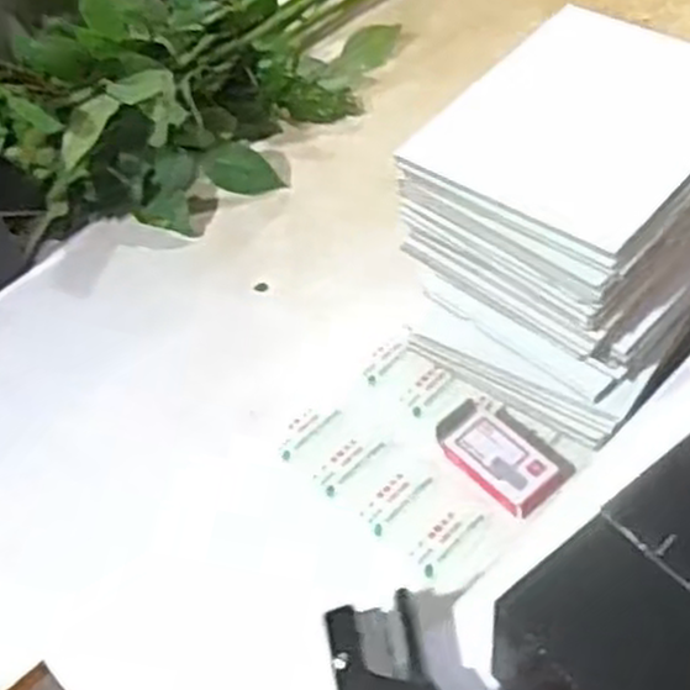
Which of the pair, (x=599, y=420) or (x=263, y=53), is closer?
(x=599, y=420)

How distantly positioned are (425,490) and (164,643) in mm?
180

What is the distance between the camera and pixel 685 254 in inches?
22.50

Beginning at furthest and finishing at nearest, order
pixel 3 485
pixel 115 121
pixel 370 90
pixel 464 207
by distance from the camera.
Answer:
pixel 370 90, pixel 115 121, pixel 3 485, pixel 464 207

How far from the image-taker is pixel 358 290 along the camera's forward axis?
2.515 ft

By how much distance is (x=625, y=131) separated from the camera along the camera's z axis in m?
0.583

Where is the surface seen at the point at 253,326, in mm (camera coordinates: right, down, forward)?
(-69, -14, 768)

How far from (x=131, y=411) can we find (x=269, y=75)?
371 millimetres

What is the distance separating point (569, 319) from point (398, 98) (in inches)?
17.16

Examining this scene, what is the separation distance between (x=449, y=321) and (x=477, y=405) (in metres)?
0.062

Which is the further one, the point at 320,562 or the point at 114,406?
the point at 114,406

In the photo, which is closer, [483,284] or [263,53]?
[483,284]

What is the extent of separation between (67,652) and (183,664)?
7.7 centimetres

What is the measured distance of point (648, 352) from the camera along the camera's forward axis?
606 mm

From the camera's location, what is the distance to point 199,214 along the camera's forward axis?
867mm

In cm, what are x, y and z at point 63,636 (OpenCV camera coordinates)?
(-17.0, 17.8, 63.0)

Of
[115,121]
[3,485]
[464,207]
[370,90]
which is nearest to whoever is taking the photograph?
[464,207]

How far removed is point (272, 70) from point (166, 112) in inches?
4.87

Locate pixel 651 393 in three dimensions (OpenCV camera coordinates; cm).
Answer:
(19.1, 3.0, 59.9)

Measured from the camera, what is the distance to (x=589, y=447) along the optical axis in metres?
0.606

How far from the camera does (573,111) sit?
59.4 cm

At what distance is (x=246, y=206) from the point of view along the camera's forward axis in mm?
874

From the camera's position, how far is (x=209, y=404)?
718 mm
